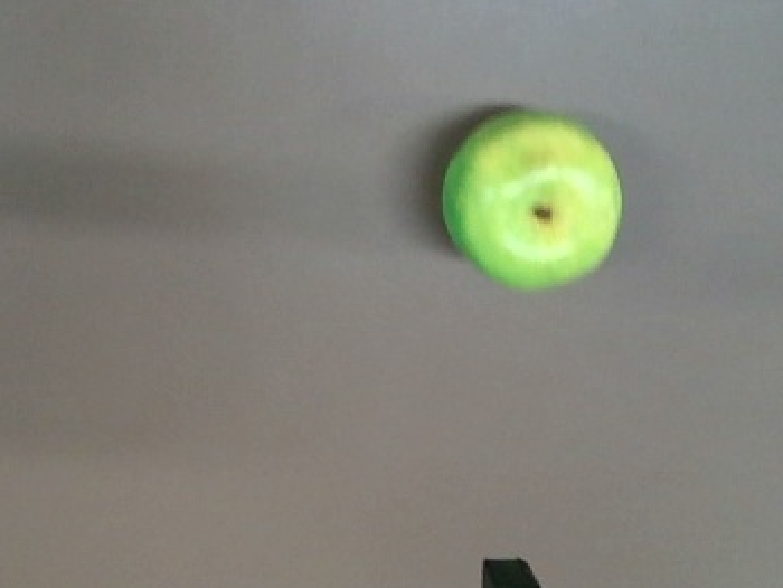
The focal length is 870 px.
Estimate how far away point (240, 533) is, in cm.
52.2
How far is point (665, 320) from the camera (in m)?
0.47
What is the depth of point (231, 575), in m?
0.53
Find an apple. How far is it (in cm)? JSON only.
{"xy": [531, 197], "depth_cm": 37.6}
